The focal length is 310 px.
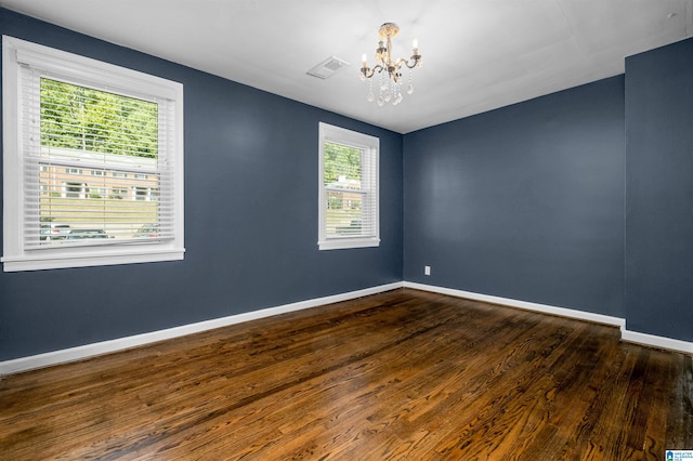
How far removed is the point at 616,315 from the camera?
10.9 feet

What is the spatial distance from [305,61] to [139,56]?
1.47m

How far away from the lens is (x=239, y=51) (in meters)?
2.79

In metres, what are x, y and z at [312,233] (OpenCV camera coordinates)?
(-0.44, 0.04, 4.08)

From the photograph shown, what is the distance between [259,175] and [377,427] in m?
2.77

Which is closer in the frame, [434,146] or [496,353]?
[496,353]

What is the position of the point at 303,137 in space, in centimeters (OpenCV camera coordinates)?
(-54, -117, 396)

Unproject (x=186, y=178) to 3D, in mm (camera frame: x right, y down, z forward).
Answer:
(-1547, -509, 3041)

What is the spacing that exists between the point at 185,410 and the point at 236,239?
1.85 metres

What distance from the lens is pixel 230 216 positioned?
334cm

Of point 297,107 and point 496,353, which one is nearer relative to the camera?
point 496,353

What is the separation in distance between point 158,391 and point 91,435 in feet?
1.44

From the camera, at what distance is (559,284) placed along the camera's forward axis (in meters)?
3.73

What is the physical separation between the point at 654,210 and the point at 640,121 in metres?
0.81

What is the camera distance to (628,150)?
2.89 m

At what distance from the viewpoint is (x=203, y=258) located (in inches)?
124

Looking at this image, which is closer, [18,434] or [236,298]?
[18,434]

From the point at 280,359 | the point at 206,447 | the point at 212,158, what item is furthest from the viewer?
the point at 212,158

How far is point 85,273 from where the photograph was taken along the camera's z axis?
8.34ft

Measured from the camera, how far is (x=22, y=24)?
229 cm

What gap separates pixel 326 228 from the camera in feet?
14.0

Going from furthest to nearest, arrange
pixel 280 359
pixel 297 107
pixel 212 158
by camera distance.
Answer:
pixel 297 107, pixel 212 158, pixel 280 359

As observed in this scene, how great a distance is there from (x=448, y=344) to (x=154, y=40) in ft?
12.0
